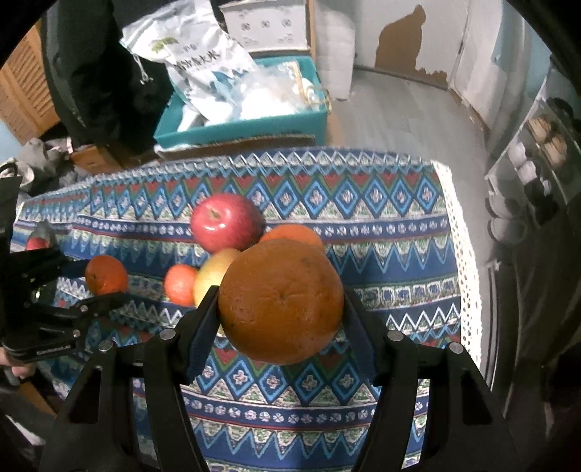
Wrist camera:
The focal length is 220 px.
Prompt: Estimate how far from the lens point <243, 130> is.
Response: 37.9 centimeters

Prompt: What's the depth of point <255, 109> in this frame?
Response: 38.5 centimeters

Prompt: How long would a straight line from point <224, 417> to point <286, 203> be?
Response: 25.3 centimeters

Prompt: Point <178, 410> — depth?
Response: 4.1 centimeters

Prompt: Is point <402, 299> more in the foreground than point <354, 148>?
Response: Yes

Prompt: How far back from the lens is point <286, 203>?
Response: 26.5 centimeters

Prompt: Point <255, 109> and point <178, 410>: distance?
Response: 45.0 centimeters

